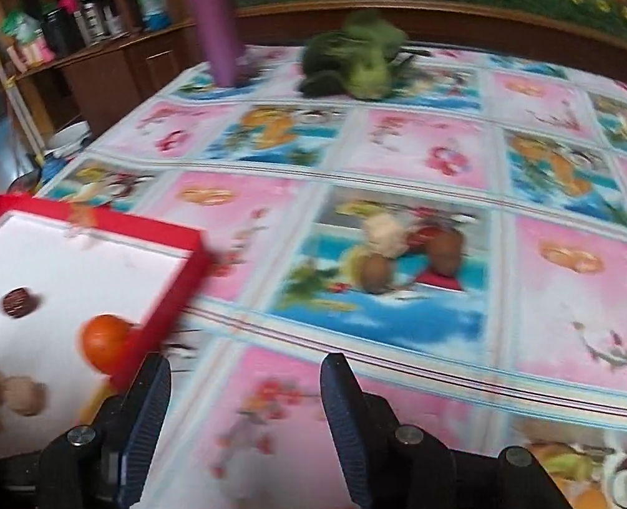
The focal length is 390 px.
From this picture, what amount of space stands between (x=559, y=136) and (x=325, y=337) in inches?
13.45

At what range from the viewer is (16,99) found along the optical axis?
147.0cm

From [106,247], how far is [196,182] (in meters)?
0.102

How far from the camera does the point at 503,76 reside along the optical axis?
433 mm

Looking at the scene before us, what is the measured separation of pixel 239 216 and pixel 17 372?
198mm

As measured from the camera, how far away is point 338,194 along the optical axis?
0.292m

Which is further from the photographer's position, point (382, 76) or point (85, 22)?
point (85, 22)

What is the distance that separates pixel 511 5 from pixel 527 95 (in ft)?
2.925

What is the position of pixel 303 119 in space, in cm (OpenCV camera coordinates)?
(-0.7, -14.4, 39.4)

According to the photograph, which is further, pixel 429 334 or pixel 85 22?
pixel 85 22

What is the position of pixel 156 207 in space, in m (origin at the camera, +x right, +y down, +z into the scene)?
(-0.134, -0.042, 0.311)

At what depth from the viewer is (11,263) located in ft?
0.848

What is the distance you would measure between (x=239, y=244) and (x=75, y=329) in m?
0.128

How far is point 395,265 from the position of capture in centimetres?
23.8

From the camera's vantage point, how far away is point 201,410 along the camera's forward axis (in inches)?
7.02

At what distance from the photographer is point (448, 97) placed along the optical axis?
0.412 m

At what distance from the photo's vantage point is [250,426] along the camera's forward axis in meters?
0.172

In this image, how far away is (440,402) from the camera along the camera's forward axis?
17.3cm

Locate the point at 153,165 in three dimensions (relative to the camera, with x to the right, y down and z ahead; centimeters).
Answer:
(-16.4, -9.4, 36.6)

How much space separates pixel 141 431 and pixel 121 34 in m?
1.737

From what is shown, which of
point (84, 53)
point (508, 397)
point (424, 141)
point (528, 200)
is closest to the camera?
point (508, 397)

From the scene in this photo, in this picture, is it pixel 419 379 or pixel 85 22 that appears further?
pixel 85 22

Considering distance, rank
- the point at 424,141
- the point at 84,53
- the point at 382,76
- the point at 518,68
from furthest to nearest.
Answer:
the point at 84,53, the point at 518,68, the point at 382,76, the point at 424,141
